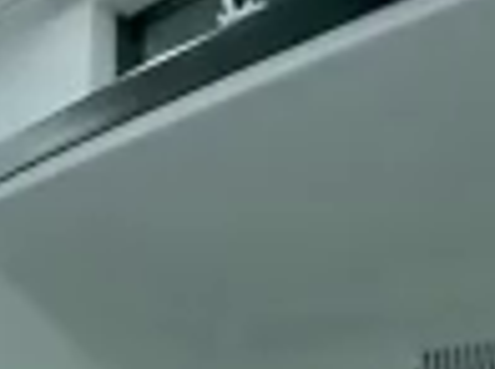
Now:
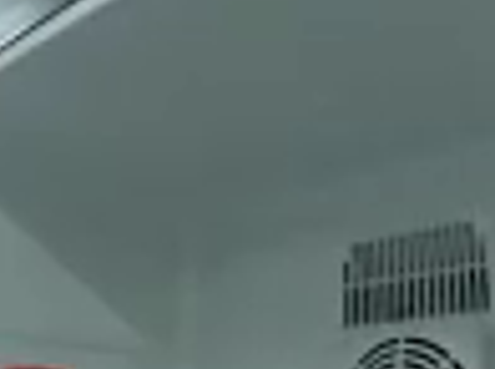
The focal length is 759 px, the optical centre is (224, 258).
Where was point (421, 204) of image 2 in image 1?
out of view
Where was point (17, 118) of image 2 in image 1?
[70, 220]
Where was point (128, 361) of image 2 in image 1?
out of view
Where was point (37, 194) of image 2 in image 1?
[81, 299]
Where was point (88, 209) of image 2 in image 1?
[132, 315]
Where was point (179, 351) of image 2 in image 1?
out of view
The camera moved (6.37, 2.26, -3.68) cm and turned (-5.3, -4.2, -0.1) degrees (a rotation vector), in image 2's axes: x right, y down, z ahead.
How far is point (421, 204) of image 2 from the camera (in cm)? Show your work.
Match in image 1: out of view, so can't triangulate
Estimated depth: about 40.7 cm
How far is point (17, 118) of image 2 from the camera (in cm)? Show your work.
Match in image 1: (70, 220)
Lens distortion: too large to triangulate
Estimated depth: about 37.5 cm
